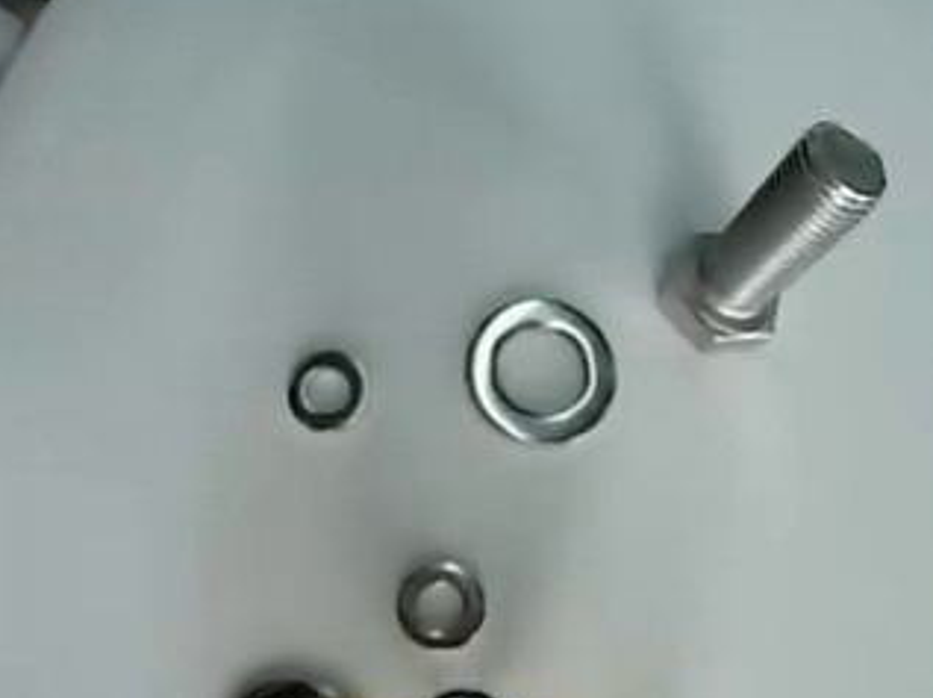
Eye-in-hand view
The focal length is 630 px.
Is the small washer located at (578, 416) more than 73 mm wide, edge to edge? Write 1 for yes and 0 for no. 0
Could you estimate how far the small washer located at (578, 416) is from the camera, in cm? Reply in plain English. In camera coordinates, the small washer located at (578, 416) has a depth of 14 cm.
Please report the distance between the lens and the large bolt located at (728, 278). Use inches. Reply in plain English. The camera sees the large bolt located at (728, 278) at a depth of 5 in.
